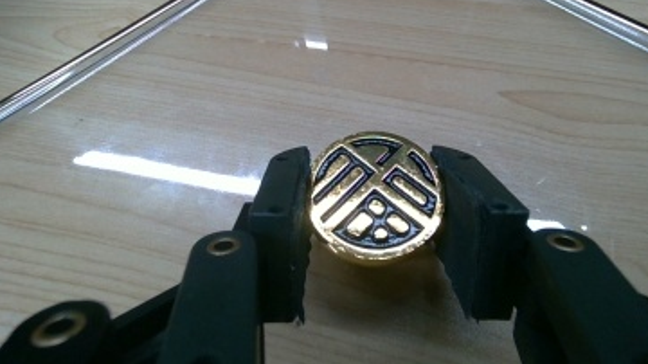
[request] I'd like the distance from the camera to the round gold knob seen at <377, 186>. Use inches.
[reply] 3.4 in
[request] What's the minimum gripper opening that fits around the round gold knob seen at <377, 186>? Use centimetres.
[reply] 2.9 cm
